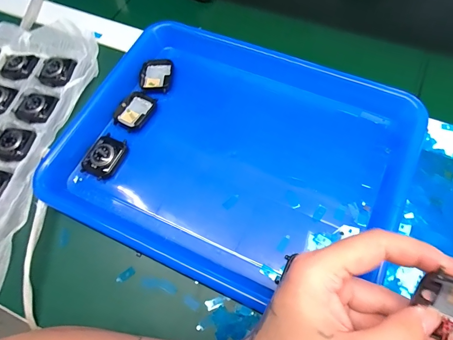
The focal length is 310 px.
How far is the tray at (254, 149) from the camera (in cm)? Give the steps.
Opposite edges: (103, 79), (398, 226)
Actual size ≈ 34.1 cm
Apparent size = √((398 - 103)² + (226 - 79)²) = 330 px
Depth = focal length · actual size / apparent size = 310 · 34.1 / 330 = 32.0 cm
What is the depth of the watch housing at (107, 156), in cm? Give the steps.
Opposite edges: (124, 140), (100, 179)
Actual size ≈ 4.9 cm
Apparent size = √((124 - 100)² + (179 - 140)²) = 46 px
Depth = focal length · actual size / apparent size = 310 · 4.9 / 46 = 33.0 cm
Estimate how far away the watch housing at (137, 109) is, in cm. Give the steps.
Opposite edges: (146, 95), (123, 126)
Actual size ≈ 4.4 cm
Apparent size = √((146 - 123)² + (126 - 95)²) = 39 px
Depth = focal length · actual size / apparent size = 310 · 4.4 / 39 = 35.0 cm
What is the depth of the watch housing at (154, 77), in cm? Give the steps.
Opposite edges: (139, 76), (172, 76)
Actual size ≈ 3.9 cm
Apparent size = 172 - 139 = 33 px
Depth = focal length · actual size / apparent size = 310 · 3.9 / 33 = 36.6 cm
